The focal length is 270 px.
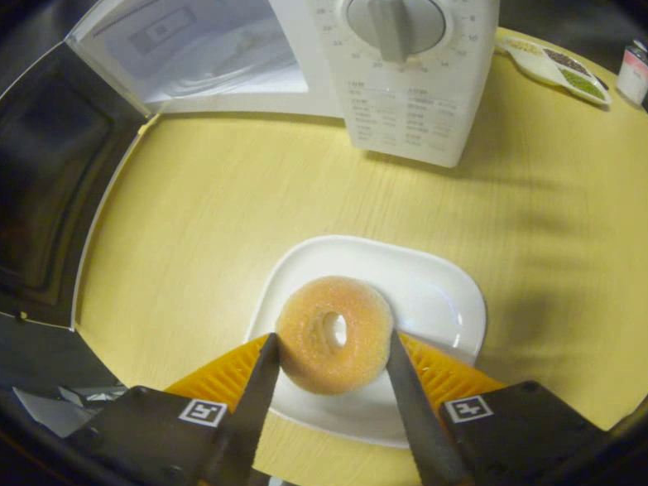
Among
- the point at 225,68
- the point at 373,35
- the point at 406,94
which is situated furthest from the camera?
the point at 225,68

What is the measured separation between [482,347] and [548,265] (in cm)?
8.0

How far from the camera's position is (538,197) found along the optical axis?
151 millimetres

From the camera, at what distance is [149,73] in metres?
0.247

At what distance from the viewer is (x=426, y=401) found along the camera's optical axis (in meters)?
0.072

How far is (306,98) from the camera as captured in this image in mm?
203

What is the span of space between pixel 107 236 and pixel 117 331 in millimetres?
147

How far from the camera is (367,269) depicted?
0.168 metres

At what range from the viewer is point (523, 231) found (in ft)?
0.488

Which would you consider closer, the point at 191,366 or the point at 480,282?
the point at 480,282

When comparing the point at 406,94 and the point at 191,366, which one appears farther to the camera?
the point at 191,366

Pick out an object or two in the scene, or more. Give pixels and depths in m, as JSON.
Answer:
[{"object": "table", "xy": [189, 200], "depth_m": 0.240}, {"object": "doughnut", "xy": [333, 332], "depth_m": 0.132}, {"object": "plate", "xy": [437, 299], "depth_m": 0.148}, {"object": "microwave", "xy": [412, 43], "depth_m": 0.079}]

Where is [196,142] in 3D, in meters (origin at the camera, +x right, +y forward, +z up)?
(-0.153, 0.268, 0.134)

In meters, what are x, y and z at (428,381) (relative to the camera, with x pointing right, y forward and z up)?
(0.041, 0.086, -0.063)

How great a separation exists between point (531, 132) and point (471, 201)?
115 mm

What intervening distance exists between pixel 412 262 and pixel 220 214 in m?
0.167

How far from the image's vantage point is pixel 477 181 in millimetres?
169

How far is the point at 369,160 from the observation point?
0.201 m
